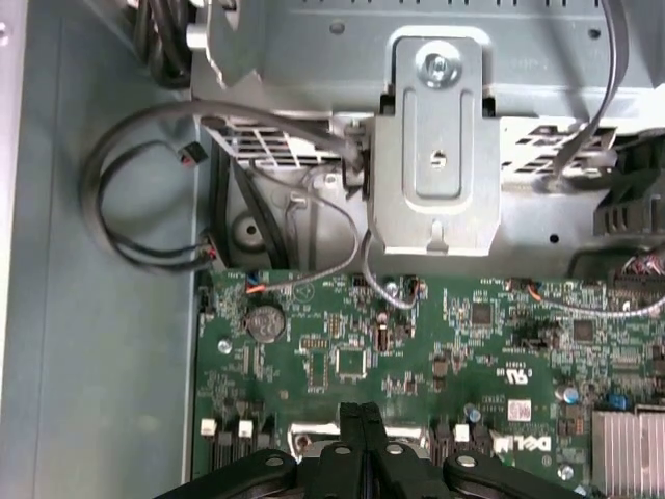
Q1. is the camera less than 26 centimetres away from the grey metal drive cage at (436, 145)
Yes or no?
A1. Yes.

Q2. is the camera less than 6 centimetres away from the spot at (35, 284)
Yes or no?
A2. No.

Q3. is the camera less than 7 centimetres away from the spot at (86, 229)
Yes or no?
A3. No.

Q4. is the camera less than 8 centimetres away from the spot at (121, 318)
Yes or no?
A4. No.

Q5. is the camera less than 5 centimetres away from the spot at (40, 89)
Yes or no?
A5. No.

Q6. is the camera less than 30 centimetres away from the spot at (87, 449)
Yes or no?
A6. Yes.

